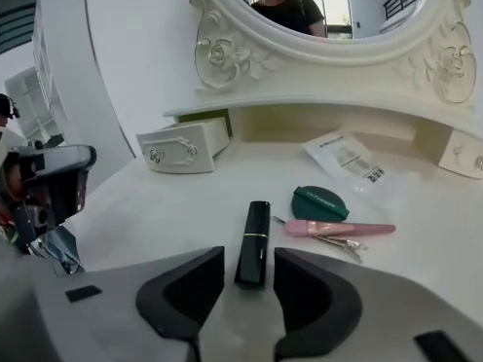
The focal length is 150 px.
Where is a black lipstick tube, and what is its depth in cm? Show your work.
Location: (251, 246)
Edges: (241, 243), (267, 245)
Span in pixels = sqrt((267 - 241)^2 + (245 - 243)^2) = 26 px
Actual span: about 2.0 cm
Depth = focal length * actual span / span in pixels = 150 * 2.0 / 26 = 11.5 cm
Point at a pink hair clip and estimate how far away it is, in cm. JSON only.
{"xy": [341, 229], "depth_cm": 11.4}
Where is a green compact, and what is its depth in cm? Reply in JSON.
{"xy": [319, 203], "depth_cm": 13.7}
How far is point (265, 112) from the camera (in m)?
0.342
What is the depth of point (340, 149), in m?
0.207
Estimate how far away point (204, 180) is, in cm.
21.5
